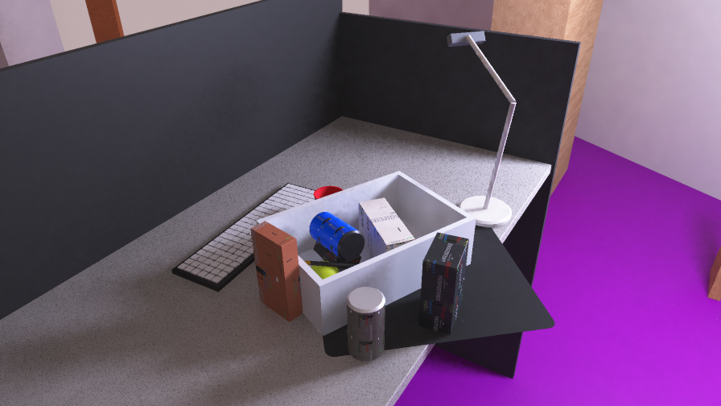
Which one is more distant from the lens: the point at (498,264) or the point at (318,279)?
the point at (498,264)
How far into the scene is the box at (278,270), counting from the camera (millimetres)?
987 mm
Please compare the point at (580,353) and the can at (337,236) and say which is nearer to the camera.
the can at (337,236)
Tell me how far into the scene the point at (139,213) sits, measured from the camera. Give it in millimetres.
1272 mm
